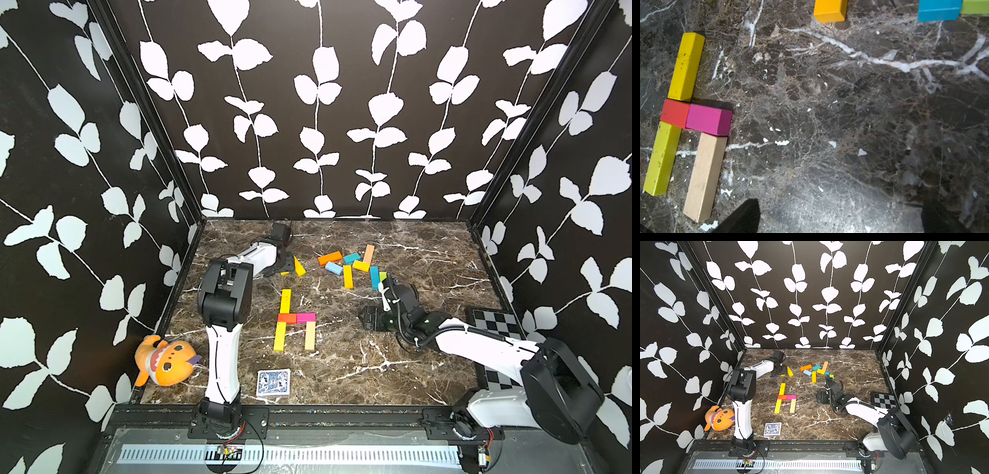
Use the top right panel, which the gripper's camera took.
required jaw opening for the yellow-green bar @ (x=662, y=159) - 1.2 inches.
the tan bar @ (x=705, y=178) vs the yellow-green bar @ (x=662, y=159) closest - The tan bar.
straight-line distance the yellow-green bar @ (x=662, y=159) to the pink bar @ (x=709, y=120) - 3.9 inches.
